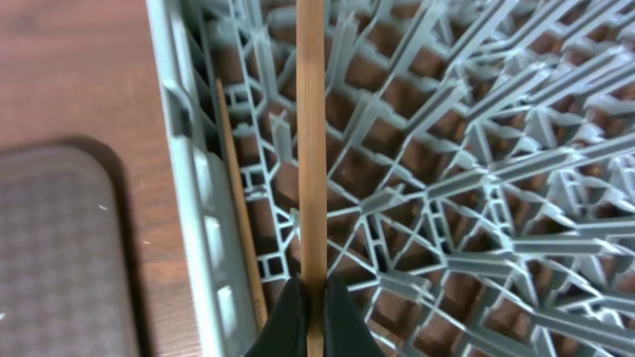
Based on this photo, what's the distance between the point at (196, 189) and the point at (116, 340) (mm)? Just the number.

156

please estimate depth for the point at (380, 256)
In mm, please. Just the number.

254

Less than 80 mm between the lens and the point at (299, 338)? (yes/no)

yes

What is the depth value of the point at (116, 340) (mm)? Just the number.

243

